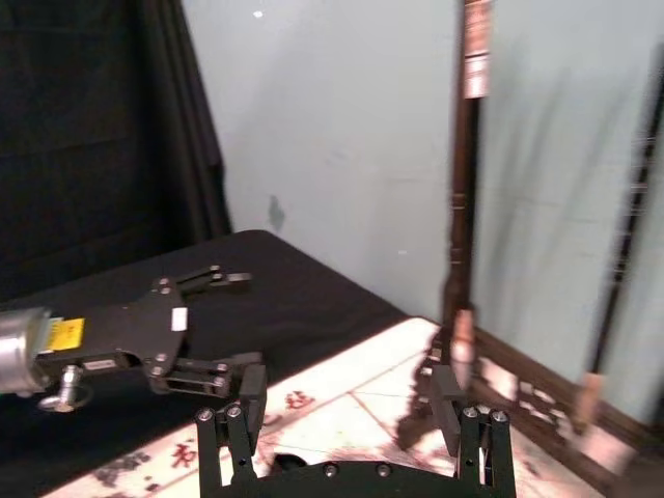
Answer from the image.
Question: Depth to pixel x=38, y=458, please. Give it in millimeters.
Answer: Around 357mm.

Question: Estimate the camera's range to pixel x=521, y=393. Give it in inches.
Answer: That's 10.9in.

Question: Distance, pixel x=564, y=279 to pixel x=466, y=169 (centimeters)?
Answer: The distance is about 16.5cm.

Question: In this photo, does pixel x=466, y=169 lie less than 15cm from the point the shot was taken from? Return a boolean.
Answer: False

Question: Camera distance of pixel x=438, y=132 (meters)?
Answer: Looks like 0.408m.

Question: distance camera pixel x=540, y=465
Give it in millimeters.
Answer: 306mm, roughly.

